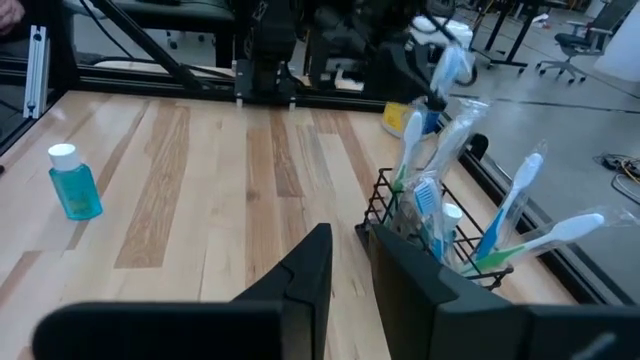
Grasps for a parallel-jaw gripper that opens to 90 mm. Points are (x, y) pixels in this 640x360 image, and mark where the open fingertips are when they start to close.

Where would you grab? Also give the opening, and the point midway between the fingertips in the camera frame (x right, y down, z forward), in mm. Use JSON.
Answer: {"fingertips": [[39, 172], [98, 177]], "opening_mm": 57, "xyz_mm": [-267, -7, 343]}

